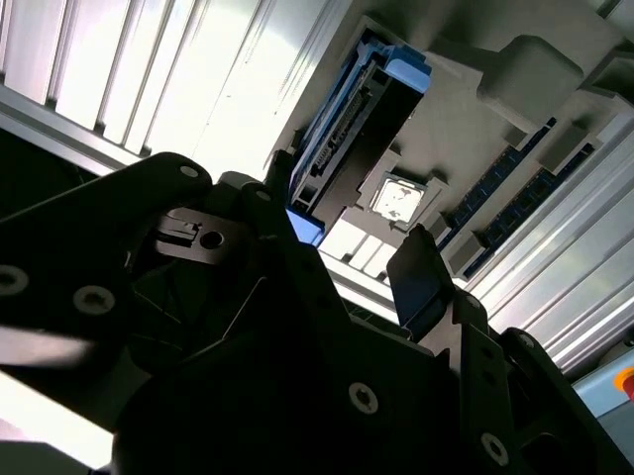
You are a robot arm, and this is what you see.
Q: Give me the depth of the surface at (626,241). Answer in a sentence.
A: The surface at (626,241) appears at a camera distance of 34.6 centimeters.
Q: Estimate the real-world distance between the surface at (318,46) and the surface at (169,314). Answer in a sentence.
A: The real-world distance between the surface at (318,46) and the surface at (169,314) is approximately 134.8 centimeters.
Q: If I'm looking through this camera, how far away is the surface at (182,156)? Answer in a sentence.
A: The surface at (182,156) has a depth from the camera of 10.8 centimeters.
